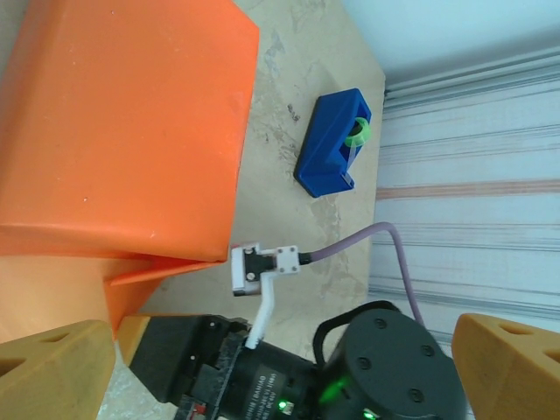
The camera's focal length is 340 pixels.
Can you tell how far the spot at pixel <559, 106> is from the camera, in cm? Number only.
63.9

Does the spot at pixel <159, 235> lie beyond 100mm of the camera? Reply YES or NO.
YES

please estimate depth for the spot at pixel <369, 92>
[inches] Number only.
27.6

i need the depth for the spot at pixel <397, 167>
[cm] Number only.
79.2

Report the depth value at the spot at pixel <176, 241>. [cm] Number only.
22.4

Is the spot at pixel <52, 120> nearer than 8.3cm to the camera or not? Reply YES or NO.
NO

